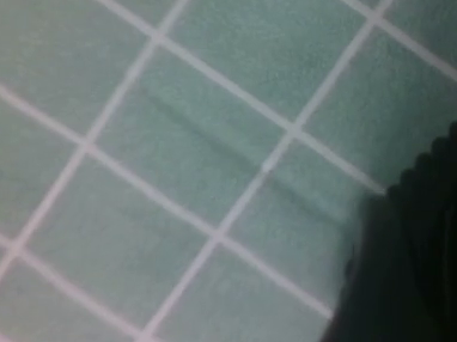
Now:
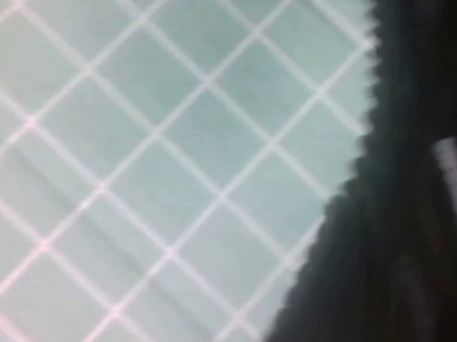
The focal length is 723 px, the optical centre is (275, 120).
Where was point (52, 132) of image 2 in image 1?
[310, 124]
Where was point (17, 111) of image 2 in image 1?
[249, 100]
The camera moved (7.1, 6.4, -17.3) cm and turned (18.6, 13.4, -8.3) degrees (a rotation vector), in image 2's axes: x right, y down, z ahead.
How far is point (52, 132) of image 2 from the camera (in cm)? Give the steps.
In image 1: (310, 124)
Lens distortion: small
With the camera's turn undone = (310, 124) rotated by (-18.6, -13.4, 8.3) degrees = (116, 363)
Shift in y = 363 - 132 = 231 px
Pixels from centre = 363 - 120 = 243 px
Depth = (focal length * move down - pixels from centre * move ahead) / shift = (723 * 6.4 - 243 * (-17.3)) / 231 = (4627.2 - (-4203.9)) / 231 = 8831.1 / 231 = 38.2 cm
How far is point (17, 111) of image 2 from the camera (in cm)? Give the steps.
In image 1: (249, 100)
Lens distortion: small
With the camera's turn undone = (249, 100) rotated by (-18.6, -13.4, 8.3) degrees = (54, 328)
Shift in y = 328 - 111 = 217 px
Pixels from centre = 328 - 120 = 208 px
Depth = (focal length * move down - pixels from centre * move ahead) / shift = (723 * 6.4 - 208 * (-17.3)) / 217 = (4627.2 - (-3598.4)) / 217 = 8225.6 / 217 = 37.9 cm
